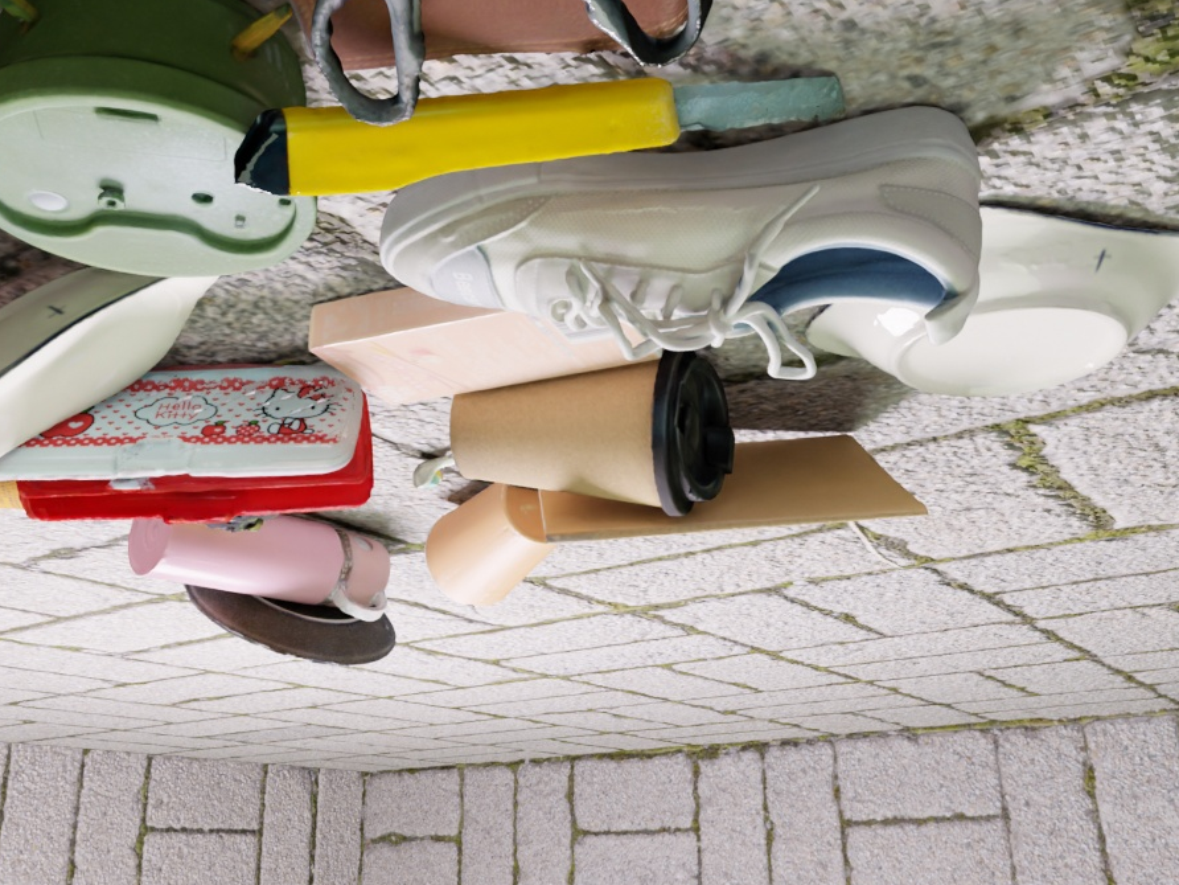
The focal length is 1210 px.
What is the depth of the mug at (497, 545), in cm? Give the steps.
Edges: (432, 578), (540, 505)
Real span across the line of sight ≈ 9.4 cm
Span in pixels = √((540 - 432)² + (578 - 505)²) = 130 px
Distance from the camera = focal length × real span / span in pixels = 1210 × 9.4 / 130 = 87.5 cm
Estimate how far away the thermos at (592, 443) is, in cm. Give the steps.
Edges: (454, 465), (729, 409)
Real span across the line of sight ≈ 15.2 cm
Span in pixels = √((729 - 454)² + (465 - 409)²) = 281 px
Distance from the camera = focal length × real span / span in pixels = 1210 × 15.2 / 281 = 65.5 cm
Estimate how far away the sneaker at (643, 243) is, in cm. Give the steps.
Edges: (384, 269), (981, 182)
Real span across the line of sight ≈ 24.0 cm
Span in pixels = √((981 - 384)² + (269 - 182)²) = 603 px
Distance from the camera = focal length × real span / span in pixels = 1210 × 24.0 / 603 = 48.2 cm
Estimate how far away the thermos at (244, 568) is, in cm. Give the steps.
Edges: (129, 530), (387, 581)
Real span across the line of sight ≈ 20.1 cm
Span in pixels = √((387 - 129)² + (581 - 530)²) = 263 px
Distance from the camera = focal length × real span / span in pixels = 1210 × 20.1 / 263 = 92.5 cm
